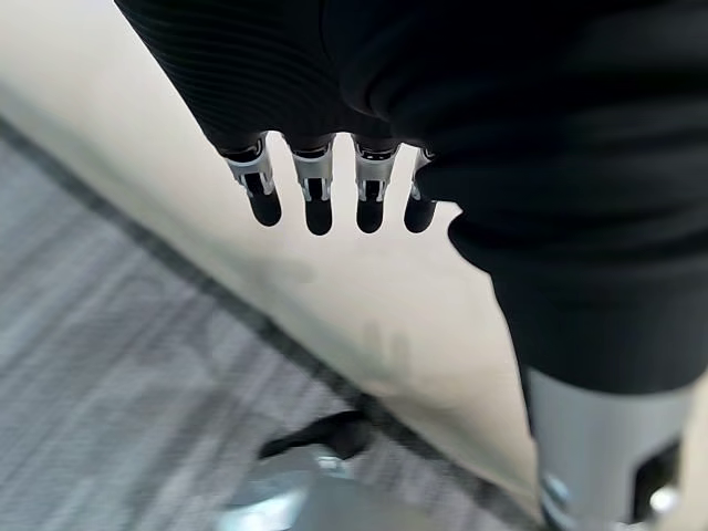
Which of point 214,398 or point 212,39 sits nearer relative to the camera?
point 212,39

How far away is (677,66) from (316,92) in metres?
0.06

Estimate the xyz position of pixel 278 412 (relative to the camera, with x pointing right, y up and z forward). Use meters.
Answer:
(-0.148, -0.225, 0.616)

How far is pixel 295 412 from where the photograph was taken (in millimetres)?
619

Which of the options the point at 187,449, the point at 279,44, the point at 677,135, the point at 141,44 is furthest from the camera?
the point at 187,449

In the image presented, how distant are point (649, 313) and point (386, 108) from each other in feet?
0.19

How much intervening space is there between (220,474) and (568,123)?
26.92 inches

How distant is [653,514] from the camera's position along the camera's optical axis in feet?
0.29

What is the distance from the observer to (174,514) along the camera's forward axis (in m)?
0.55

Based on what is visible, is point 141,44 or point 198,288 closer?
point 141,44

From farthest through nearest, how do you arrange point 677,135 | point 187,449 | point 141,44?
point 187,449
point 141,44
point 677,135

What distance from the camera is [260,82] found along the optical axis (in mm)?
77

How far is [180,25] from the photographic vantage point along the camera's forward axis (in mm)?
67

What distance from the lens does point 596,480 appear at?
0.09m

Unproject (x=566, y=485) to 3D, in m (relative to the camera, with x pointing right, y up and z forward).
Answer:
(0.054, -0.053, 0.092)

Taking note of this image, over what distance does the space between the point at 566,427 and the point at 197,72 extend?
11.6cm

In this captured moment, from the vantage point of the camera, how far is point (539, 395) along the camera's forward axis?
0.273ft

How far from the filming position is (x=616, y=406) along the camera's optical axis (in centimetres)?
7.2

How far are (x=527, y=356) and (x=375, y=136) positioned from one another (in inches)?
2.88

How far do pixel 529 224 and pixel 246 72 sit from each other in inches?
2.58

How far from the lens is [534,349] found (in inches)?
3.01

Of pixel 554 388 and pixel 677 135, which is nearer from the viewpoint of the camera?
pixel 677 135

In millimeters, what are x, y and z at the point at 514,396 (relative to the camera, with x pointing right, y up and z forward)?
(202, -147, 459)
